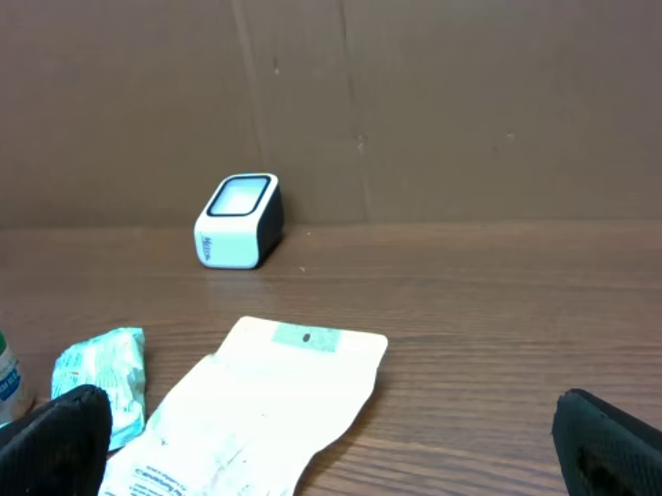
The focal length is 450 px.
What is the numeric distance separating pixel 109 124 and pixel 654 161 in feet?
2.539

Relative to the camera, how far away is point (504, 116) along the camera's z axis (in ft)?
1.784

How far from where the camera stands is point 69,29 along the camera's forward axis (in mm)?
665

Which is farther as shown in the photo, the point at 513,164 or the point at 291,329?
the point at 513,164

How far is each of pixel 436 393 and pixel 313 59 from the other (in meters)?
0.441

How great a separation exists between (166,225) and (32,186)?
11.43 inches

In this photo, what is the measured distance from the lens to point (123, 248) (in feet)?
2.298

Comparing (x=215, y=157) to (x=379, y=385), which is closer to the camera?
(x=379, y=385)

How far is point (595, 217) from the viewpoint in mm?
567

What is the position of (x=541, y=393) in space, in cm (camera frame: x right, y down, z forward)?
(15.5, 10.7, 32.4)

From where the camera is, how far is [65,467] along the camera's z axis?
8.2cm

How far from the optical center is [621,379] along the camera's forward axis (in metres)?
0.323

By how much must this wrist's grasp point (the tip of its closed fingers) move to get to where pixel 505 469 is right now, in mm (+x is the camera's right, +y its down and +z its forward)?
(106, 103, 179)

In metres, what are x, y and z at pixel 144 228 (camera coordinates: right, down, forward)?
(-0.320, -0.034, 0.774)

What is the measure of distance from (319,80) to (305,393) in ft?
1.372

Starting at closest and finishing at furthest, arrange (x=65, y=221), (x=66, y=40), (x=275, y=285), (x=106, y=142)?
(x=275, y=285) < (x=66, y=40) < (x=106, y=142) < (x=65, y=221)

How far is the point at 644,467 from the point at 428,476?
23.8 cm

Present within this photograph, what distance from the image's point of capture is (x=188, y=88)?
0.651m

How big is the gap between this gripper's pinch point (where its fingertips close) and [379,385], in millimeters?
274

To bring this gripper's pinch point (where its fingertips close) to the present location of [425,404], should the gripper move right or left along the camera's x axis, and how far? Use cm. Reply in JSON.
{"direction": "right", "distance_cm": 6.8}

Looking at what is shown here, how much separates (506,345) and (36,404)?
411 millimetres

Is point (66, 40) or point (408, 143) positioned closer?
point (408, 143)

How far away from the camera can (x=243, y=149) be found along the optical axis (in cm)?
66.9

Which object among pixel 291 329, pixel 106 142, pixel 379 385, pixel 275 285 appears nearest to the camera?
pixel 379 385

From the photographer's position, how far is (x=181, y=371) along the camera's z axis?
0.407 metres

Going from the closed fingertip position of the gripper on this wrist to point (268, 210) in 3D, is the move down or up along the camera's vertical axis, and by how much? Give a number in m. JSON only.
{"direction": "up", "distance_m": 0.083}

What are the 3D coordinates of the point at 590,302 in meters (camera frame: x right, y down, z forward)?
(0.244, 0.051, 0.411)
